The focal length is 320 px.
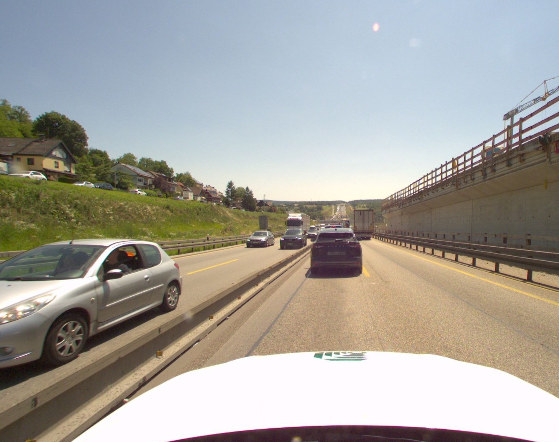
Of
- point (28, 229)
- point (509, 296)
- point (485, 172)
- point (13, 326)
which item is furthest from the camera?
point (28, 229)

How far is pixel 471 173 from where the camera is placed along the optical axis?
18198 mm

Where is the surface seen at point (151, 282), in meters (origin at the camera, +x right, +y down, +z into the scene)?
(-2.10, 1.04, 5.98)

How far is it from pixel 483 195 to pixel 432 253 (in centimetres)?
524

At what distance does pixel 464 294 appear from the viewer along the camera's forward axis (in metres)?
6.79

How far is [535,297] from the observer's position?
6.16 m

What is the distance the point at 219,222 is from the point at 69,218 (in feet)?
152

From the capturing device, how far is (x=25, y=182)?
36.8m

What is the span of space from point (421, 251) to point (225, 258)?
12.4 m

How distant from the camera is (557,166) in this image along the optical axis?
10.9 metres

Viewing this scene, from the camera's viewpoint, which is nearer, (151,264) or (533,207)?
(151,264)

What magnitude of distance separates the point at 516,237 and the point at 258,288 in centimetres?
1192

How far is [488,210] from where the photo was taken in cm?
1835

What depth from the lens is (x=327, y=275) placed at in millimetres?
10766

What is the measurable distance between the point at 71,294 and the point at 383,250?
19733 millimetres

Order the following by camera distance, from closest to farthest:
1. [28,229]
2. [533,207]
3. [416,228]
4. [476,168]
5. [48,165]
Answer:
[533,207] < [476,168] < [28,229] < [416,228] < [48,165]

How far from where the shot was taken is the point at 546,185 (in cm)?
1117

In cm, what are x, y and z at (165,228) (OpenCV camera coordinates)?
(-1579, 113, 5046)

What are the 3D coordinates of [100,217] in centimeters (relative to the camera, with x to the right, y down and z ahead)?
(-1793, -25, 3747)

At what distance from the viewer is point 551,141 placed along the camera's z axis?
11.1 meters

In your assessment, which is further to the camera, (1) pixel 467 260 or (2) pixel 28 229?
(2) pixel 28 229

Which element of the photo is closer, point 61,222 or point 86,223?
point 61,222

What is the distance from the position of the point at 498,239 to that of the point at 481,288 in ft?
40.9
